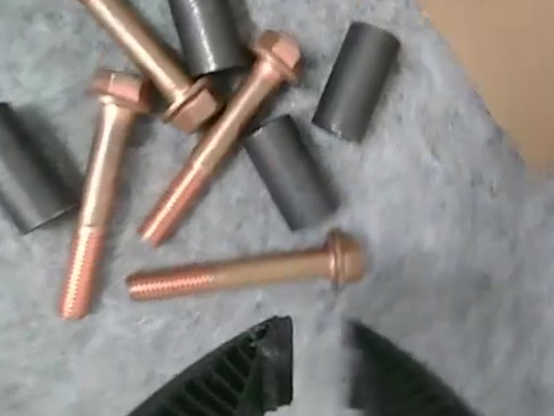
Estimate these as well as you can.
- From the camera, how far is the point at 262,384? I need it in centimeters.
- Approximately 11.7 centimeters.
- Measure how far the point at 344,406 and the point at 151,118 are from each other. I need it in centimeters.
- Approximately 12.1 centimeters.
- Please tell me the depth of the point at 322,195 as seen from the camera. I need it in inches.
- Approximately 7.2 inches.
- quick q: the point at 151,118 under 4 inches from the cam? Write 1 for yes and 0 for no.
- 0
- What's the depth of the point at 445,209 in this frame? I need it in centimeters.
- Approximately 20.8 centimeters.
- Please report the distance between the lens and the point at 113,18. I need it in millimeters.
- Approximately 172 millimeters.
